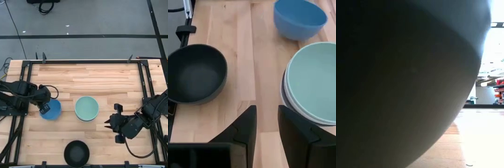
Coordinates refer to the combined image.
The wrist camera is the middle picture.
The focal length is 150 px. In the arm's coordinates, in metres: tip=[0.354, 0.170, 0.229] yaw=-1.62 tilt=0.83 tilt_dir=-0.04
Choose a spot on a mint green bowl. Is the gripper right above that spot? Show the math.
Mint green bowl: pixel (331, 81)
Where the gripper would land: (261, 144)
Offset right in the picture ≈ 0.139 m
Offset up in the picture ≈ 0.109 m
Picture right, in the arm's axes = (cos(yaw), sin(yaw)) = (cos(-1.62), sin(-1.62)) = (-0.049, -0.999)
Picture up, in the arm's axes = (-sin(yaw), cos(yaw)) = (0.999, -0.049)
Move = offset right × picture right + offset up × picture up = 0.139 × (-0.049, -0.999) + 0.109 × (0.999, -0.049) = (0.102, -0.144) m
Target = tip + move = (0.354, 0.170) + (0.102, -0.144) = (0.456, 0.026) m
Distance to move = √(0.102² + (-0.144)²) = 0.176 m
Lined up (within 0.02 m)? 0.176 ≥ 0.02, so no
